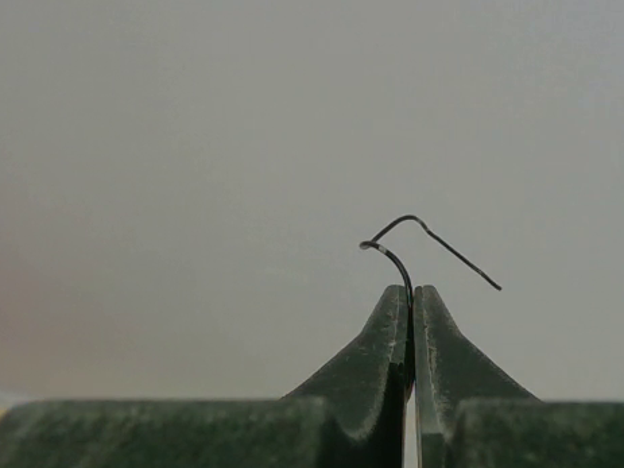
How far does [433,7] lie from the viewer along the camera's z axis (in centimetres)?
31.6

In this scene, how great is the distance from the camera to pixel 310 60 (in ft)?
1.170

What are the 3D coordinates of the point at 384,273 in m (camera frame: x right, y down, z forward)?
(0.056, 0.030, 0.442)

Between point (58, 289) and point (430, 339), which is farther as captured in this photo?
point (58, 289)

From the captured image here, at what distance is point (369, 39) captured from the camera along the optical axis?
33.8 cm

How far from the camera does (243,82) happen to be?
0.379 meters

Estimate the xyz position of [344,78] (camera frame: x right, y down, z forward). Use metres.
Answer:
(0.021, -0.094, 0.358)

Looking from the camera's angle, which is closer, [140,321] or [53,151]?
[53,151]

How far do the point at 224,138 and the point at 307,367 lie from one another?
228 millimetres

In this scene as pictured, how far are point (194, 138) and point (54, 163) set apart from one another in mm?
120

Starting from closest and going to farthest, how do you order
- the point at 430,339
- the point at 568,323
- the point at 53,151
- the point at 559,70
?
the point at 430,339 < the point at 559,70 < the point at 568,323 < the point at 53,151

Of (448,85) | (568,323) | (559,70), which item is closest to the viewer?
(559,70)

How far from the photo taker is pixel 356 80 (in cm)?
35.5

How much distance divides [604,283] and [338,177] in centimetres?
20.5

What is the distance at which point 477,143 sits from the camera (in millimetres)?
357

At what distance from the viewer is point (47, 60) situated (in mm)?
412

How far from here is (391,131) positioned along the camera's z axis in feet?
1.212

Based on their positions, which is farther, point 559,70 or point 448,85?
point 448,85

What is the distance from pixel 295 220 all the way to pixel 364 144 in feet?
0.281

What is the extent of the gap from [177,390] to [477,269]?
34.0 centimetres

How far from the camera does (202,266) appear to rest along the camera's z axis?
0.491 m

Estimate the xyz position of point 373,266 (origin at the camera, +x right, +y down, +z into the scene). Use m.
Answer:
(0.048, 0.024, 0.442)

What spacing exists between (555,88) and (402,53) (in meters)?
0.092
